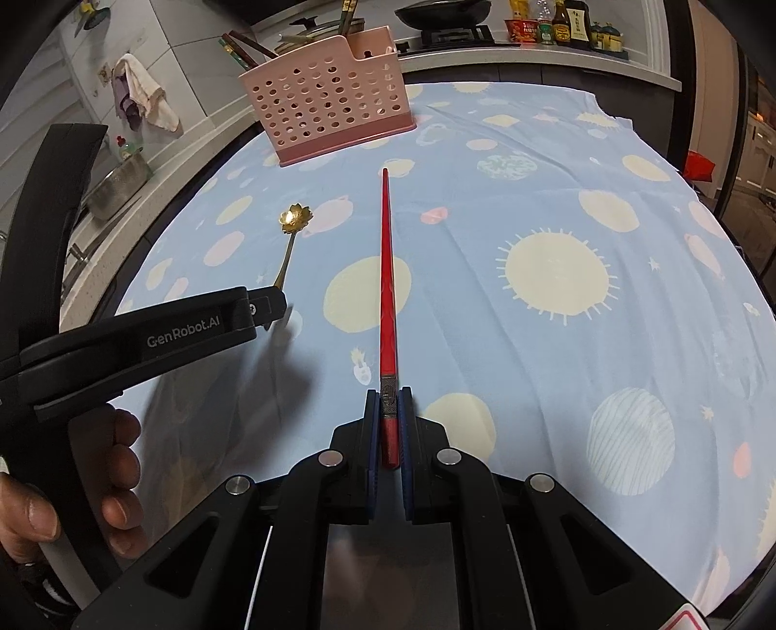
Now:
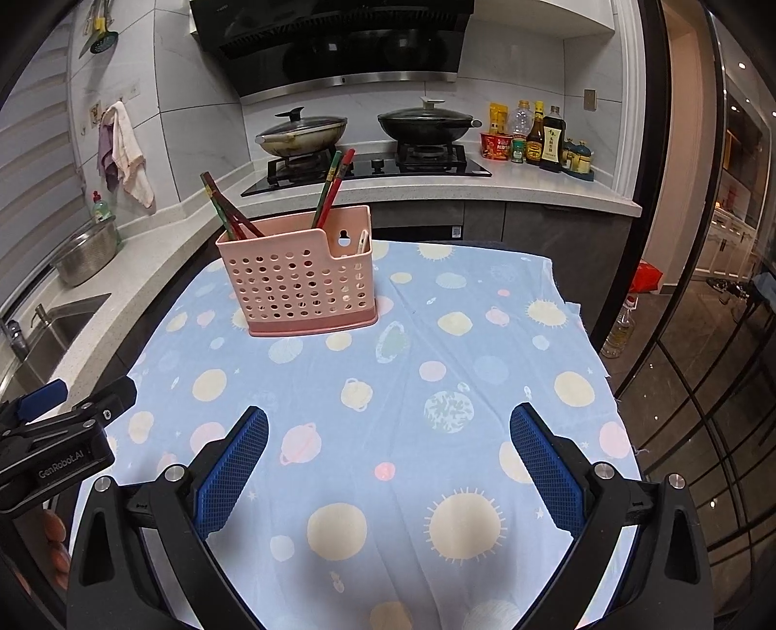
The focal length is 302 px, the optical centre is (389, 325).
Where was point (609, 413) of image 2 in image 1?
[691, 196]
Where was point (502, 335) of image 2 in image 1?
[554, 127]
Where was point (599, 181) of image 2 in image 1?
[634, 60]
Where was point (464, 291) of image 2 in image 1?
[506, 105]
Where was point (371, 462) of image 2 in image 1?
[417, 211]
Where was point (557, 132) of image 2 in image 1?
[580, 13]
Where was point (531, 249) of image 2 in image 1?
hidden
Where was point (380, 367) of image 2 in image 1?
[422, 147]
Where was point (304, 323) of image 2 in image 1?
[336, 136]
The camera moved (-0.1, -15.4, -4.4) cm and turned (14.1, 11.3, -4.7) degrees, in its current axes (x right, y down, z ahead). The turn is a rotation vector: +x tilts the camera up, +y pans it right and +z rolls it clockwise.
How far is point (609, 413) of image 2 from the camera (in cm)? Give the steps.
Same point in image 1: (691, 196)
Lens distortion: too large to triangulate
Depth by eye: about 26.8 cm
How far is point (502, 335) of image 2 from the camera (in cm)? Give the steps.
Same point in image 1: (554, 127)
Lens distortion: too large to triangulate
Depth by eye: about 37.2 cm
